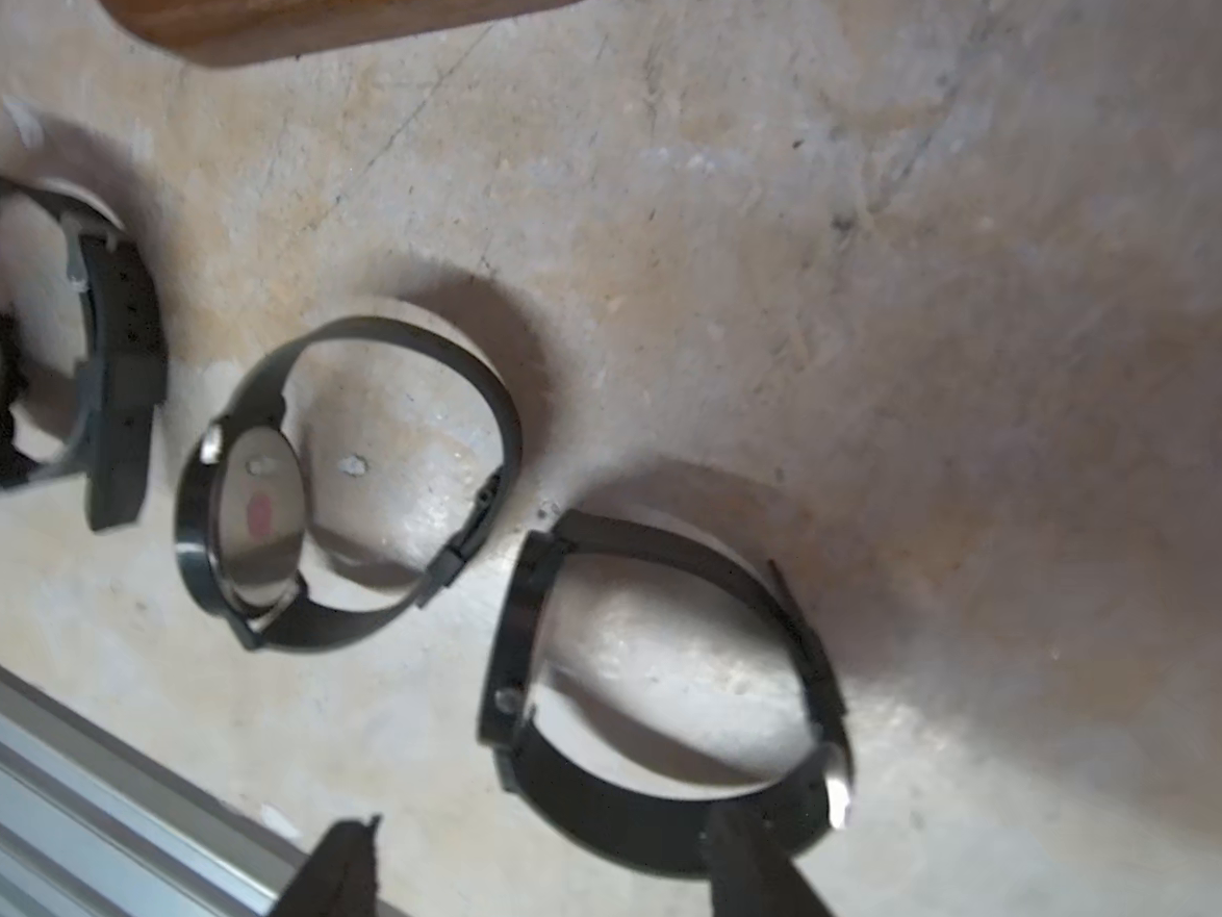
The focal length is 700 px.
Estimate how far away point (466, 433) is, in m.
0.159
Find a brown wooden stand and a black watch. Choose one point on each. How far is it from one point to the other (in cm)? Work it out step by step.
Brown wooden stand: pixel (226, 6), depth ≈ 13.9 cm
Black watch: pixel (642, 831), depth ≈ 14.2 cm
Offset across the image ≈ 17.5 cm
Depth offset = 14.2 - 13.9 = 0.3 cm
Distance = √(offset across the image² + depth offset²) = √(17.5² + 0.3²) = 17.5 cm
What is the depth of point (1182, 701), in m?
0.123
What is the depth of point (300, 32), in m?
0.147
